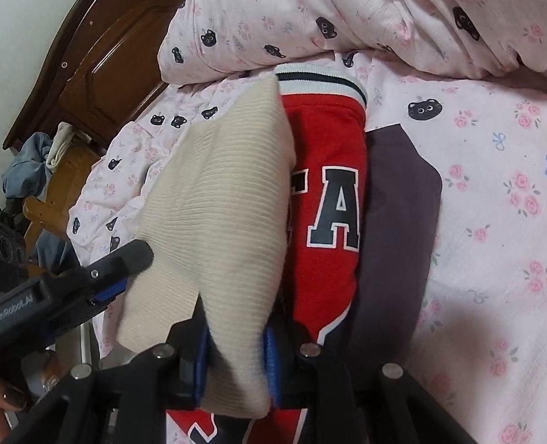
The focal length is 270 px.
- How far back from the lens is the dark grey garment located at (400, 205)?
- 11.6 cm.
- Estimate depth: the spot at (181, 432).
- 14.8 cm.
- distance from camera to the red jersey located at (328, 143)?
- 11.6 cm.
- Quick one: depth of the folded cream ribbed garment located at (218, 196)?
- 10.2 cm.
- What's the distance from my viewpoint to the spot at (292, 164)?
- 11.2 cm.
- Let me know the depth of the dark wooden headboard located at (102, 63).
- 72.9 cm.
- how far is the red jersey located at (328, 143) from the spot at (42, 301) in real life
- 15.8 cm.
